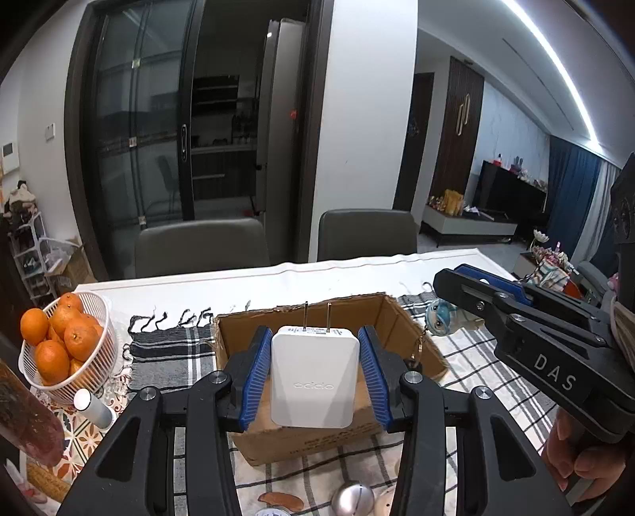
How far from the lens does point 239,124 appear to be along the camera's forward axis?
9.455 ft

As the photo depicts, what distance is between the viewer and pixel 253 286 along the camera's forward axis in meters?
0.556

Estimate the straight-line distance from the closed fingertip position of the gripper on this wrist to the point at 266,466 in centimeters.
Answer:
25.6

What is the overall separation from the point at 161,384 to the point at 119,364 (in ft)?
0.354

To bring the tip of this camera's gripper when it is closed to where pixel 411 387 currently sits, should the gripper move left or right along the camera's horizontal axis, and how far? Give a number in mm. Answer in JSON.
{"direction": "right", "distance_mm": 33}

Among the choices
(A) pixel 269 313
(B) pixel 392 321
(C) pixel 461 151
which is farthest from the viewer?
(C) pixel 461 151

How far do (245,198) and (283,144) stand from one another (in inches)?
74.75

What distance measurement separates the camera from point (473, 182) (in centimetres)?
264.4

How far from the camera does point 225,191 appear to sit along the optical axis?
3.035 metres

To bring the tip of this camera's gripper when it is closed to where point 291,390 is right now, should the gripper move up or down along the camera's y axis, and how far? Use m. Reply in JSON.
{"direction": "down", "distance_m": 0.022}

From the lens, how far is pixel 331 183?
1415mm

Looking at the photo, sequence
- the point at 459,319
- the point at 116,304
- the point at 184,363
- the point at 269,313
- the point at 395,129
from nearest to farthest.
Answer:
the point at 459,319
the point at 269,313
the point at 184,363
the point at 116,304
the point at 395,129

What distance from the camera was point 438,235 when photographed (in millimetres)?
2540

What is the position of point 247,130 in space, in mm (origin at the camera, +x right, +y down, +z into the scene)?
(-952, -1956, 2946)

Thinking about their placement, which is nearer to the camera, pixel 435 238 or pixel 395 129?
pixel 395 129

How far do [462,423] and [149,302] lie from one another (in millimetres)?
591

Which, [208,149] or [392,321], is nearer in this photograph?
[392,321]

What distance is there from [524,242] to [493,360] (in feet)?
14.558

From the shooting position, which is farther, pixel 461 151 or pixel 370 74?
pixel 461 151

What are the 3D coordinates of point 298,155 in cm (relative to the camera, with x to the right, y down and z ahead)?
(-9.8, -69.6, 137.7)

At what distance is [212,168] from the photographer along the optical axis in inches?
111.59

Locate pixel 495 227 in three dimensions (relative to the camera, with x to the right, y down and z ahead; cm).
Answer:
(250.5, -59.1, 267.8)

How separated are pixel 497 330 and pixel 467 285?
0.039 m

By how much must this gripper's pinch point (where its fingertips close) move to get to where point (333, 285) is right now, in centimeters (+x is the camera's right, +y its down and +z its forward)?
(4.7, 0.4, 45.7)

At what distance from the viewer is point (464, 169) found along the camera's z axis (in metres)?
2.493

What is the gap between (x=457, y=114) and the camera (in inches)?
80.13

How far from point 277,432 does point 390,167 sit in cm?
161.5
